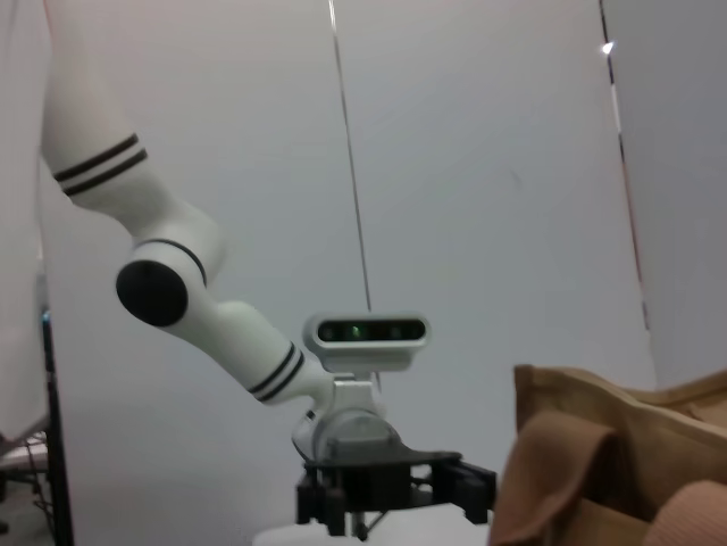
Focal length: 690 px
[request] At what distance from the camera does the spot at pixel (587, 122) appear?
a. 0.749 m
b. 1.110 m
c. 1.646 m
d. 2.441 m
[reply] b.
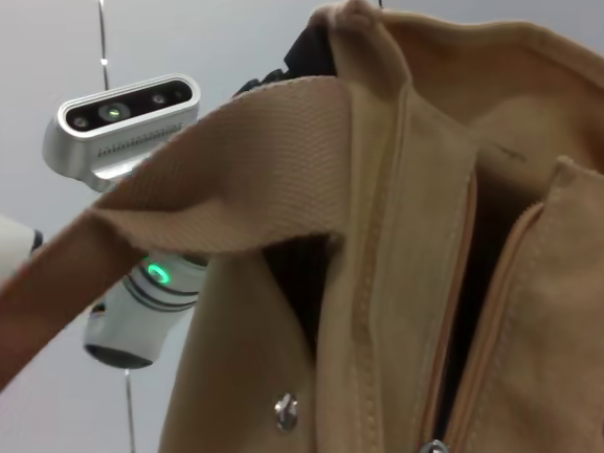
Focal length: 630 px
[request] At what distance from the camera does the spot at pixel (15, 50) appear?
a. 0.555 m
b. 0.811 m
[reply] b.
